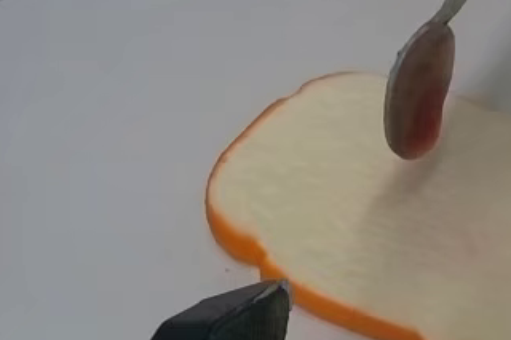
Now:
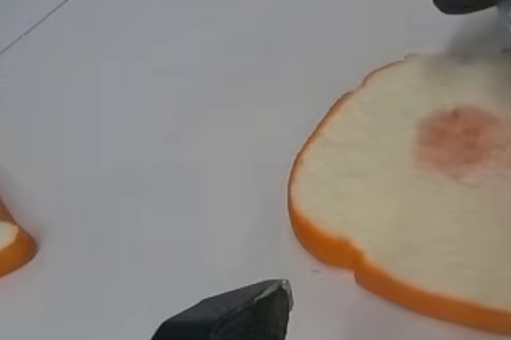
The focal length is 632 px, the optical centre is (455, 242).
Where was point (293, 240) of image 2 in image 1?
[208, 235]
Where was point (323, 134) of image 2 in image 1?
[248, 137]
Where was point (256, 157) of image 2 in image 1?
[185, 152]
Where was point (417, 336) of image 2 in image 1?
[306, 337]
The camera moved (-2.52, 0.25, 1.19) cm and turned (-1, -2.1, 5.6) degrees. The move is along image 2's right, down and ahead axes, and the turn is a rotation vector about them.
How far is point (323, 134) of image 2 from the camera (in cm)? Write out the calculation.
In image 1: (248, 137)
Lens distortion: small
With the camera's turn undone = (248, 137) rotated by (1, 2.1, -5.6) degrees = (263, 146)
Shift in x = 263 - 323 = -60 px
Pixels from centre = 263 - 455 = -192 px
Depth = (focal length · move right - pixels from centre · move ahead) / shift = (632 · (-2.52) - (-192) · 1.19) / (-60) = (-1592.64 - (-228.48)) / (-60) = -1364.16 / (-60) = 22.7 cm
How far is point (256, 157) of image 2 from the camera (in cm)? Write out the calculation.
In image 1: (185, 152)
Lens distortion: small
With the camera's turn undone = (185, 152) rotated by (1, 2.1, -5.6) degrees = (203, 168)
Shift in x = 203 - 256 = -53 px
Pixels from centre = 203 - 455 = -252 px
Depth = (focal length · move right - pixels from centre · move ahead) / shift = (632 · (-2.52) - (-252) · 1.19) / (-53) = (-1592.64 - (-299.88)) / (-53) = -1292.76 / (-53) = 24.4 cm
